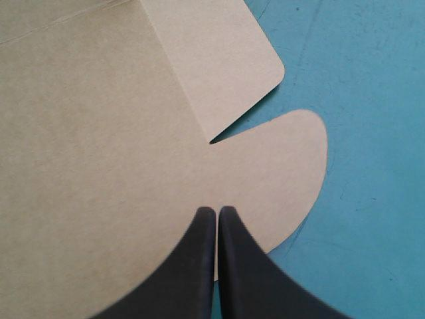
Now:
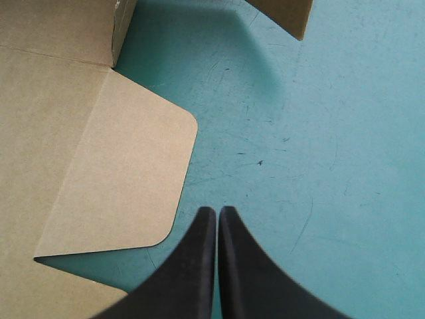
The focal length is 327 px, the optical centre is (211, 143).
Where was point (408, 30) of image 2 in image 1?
[408, 38]
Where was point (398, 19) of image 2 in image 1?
[399, 28]
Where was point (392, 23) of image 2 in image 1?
[393, 31]
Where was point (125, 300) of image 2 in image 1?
on the gripper
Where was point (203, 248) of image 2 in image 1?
on the gripper
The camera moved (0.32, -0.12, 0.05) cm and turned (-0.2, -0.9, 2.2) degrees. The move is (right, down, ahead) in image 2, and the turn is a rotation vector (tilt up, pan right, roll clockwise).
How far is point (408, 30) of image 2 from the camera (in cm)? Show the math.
Same point in image 1: (408, 38)
Lens distortion: small
Corrected for the turn = (408, 38) rotated by (0.2, 0.9, -2.2) degrees = (411, 28)
Parallax in x = 411 - 408 = 3 px, too small to triangulate
Estimated depth ~ 30.1 cm
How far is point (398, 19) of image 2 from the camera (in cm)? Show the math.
Same point in image 1: (399, 28)
Lens distortion: small
Corrected for the turn = (399, 28) rotated by (0.2, 0.9, -2.2) degrees = (401, 18)
Parallax in x = 401 - 398 = 3 px, too small to triangulate
Estimated depth ~ 30.6 cm
